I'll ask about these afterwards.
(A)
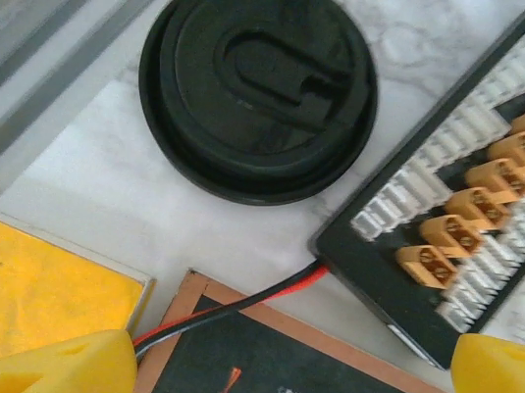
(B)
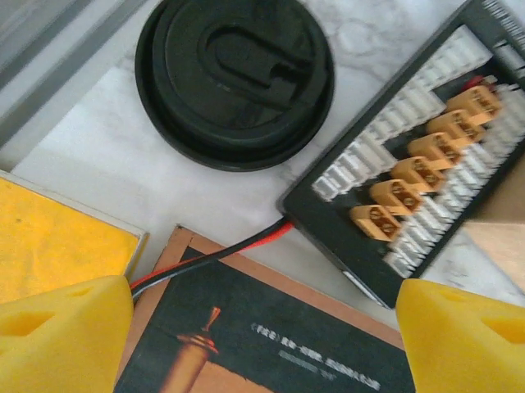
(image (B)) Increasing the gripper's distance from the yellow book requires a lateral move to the right.
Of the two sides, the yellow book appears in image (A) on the left.
